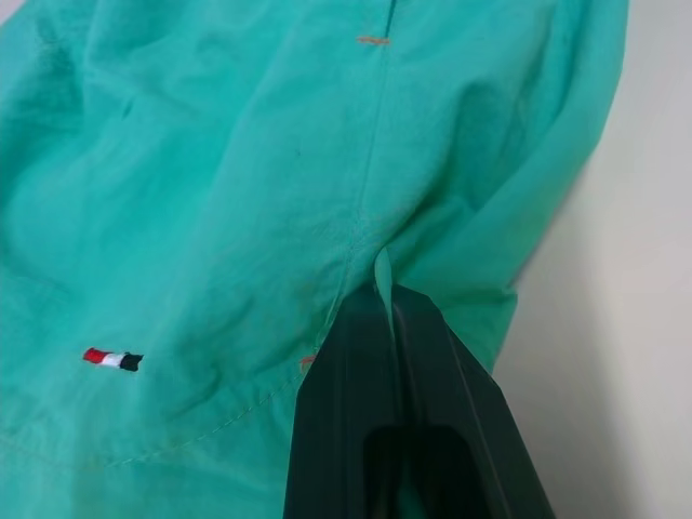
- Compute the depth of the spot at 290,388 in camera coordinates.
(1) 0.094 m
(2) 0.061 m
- (1)
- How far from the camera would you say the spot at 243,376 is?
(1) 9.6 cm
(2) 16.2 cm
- (1)
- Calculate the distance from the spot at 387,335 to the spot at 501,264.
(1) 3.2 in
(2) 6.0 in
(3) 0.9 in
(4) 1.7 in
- (4)
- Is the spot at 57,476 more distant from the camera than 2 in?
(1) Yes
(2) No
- (1)
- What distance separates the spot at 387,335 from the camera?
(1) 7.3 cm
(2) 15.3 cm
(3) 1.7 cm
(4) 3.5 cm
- (1)
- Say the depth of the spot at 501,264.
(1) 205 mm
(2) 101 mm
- (2)
